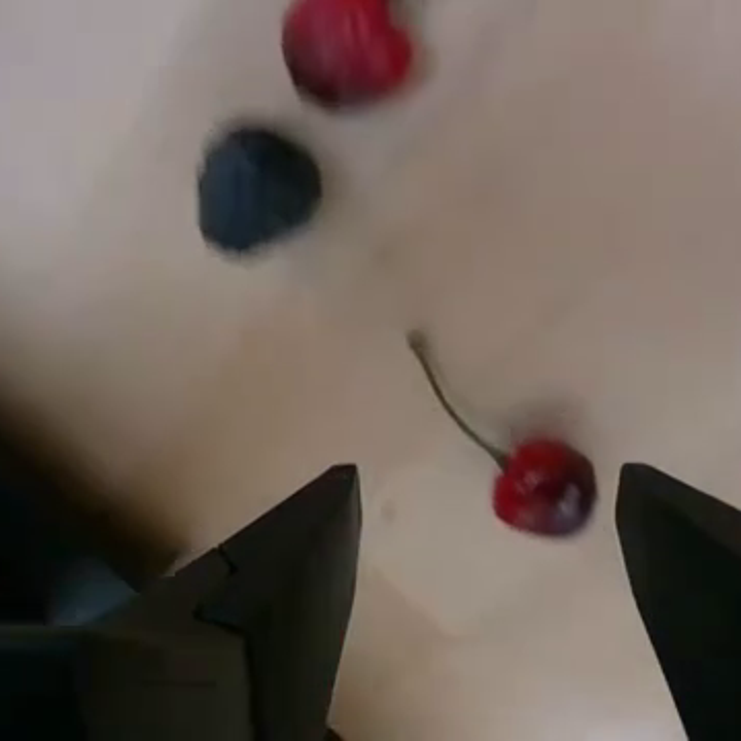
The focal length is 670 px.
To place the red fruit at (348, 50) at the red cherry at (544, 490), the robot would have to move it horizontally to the right in the image.
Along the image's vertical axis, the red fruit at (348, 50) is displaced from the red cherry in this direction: up.
